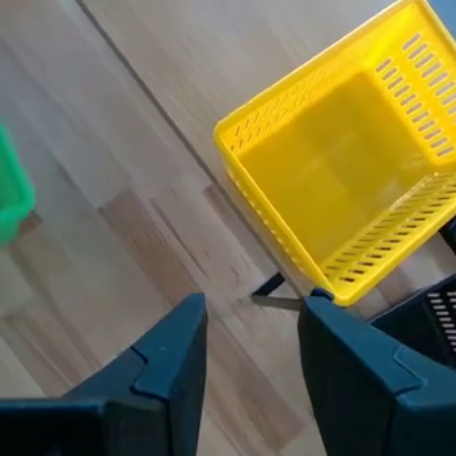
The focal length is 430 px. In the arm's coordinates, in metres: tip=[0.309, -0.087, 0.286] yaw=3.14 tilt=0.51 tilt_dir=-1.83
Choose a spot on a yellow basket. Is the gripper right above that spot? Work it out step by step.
Yellow basket: pixel (378, 138)
Spot straight below the gripper: (181, 299)
Gap right in the image ≈ 0.124 m
Gap up in the image ≈ 0.110 m
Image right, in the arm's axes = (cos(yaw), sin(yaw)) = (cos(3.14), sin(3.14)) = (-1.000, 0.002)
Image up, in the arm's axes = (-sin(yaw), cos(yaw)) = (-0.002, -1.000)
Move = gap right × image right + gap up × image up = 0.124 × (-1.000, 0.002) + 0.110 × (-0.002, -1.000) = (-0.124, -0.110) m
New position = tip + move = (0.309, -0.087) + (-0.124, -0.110) = (0.185, -0.197) m
Distance to move = √((-0.124)² + (-0.110)²) = 0.166 m
Lined up (within 0.02 m)? 0.166 ≥ 0.02, so no
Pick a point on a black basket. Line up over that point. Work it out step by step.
Black basket: pixel (435, 323)
Spot straight below the gripper: (181, 299)
Gap right in the image ≈ 0.253 m
Gap up in the image ≈ -0.024 m
Image right, in the arm's axes = (cos(yaw), sin(yaw)) = (cos(3.14), sin(3.14)) = (-1.000, 0.002)
Image up, in the arm's axes = (-sin(yaw), cos(yaw)) = (-0.002, -1.000)
Move = gap right × image right + gap up × image up = 0.253 × (-1.000, 0.002) + (-0.024) × (-0.002, -1.000) = (-0.253, 0.025) m
New position = tip + move = (0.309, -0.087) + (-0.253, 0.025) = (0.056, -0.062) m
Distance to move = √((-0.253)² + 0.025²) = 0.254 m
Lined up already (within 0.02 m)? 0.254 ≥ 0.02, so no
